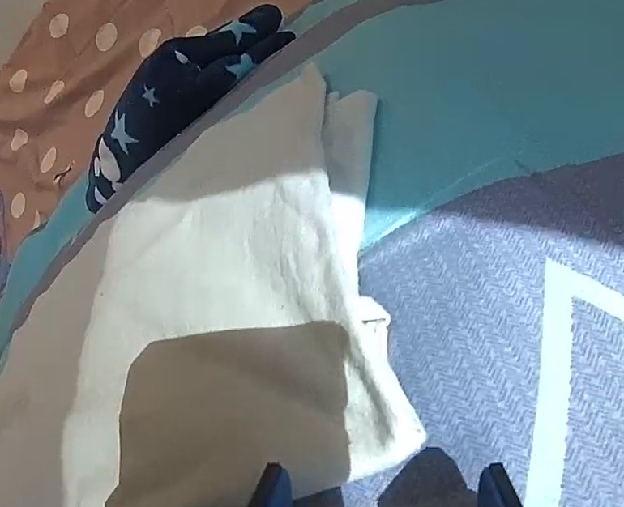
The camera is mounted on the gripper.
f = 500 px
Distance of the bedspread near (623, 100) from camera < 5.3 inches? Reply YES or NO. NO.
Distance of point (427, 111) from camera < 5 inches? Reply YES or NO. NO.
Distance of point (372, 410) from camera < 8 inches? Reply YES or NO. YES.
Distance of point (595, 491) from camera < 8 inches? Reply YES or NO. YES.
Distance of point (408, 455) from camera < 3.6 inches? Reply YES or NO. NO.
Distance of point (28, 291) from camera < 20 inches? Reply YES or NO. NO.
